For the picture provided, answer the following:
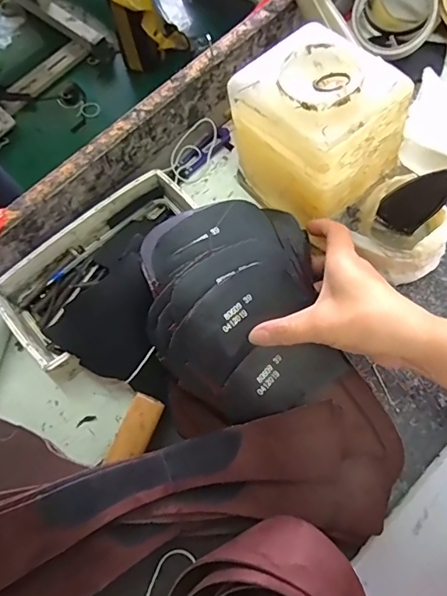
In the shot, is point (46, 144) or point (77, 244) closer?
point (77, 244)

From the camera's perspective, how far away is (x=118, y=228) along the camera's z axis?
0.436 meters

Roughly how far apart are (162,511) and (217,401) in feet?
0.279

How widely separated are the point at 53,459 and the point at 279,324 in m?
0.187

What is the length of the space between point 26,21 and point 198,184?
143.1 cm

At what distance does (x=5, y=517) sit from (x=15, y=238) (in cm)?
21.5

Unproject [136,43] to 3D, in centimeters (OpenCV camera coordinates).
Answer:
(-25.0, -74.2, 132.5)

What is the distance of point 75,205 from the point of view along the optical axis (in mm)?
407

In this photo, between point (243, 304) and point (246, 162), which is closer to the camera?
point (243, 304)

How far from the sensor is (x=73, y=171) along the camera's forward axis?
38.3cm

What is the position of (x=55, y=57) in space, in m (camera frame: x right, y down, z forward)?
(-0.505, -0.729, 1.393)

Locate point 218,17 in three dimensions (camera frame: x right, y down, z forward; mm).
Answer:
(-12, -831, 1332)

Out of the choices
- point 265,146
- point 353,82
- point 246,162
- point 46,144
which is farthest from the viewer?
point 46,144

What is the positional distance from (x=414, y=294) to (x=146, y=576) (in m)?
0.320

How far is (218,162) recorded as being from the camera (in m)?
0.474

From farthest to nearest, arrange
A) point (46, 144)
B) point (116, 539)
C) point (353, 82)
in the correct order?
point (46, 144)
point (353, 82)
point (116, 539)

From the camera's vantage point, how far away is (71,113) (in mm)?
1385

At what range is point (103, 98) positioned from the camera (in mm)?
1412

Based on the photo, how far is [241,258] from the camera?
33.1cm

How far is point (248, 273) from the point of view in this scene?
12.85 inches

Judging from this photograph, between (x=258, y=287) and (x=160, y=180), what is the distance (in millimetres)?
168

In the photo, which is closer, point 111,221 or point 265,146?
point 265,146

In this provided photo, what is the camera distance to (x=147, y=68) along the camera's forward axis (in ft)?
4.637
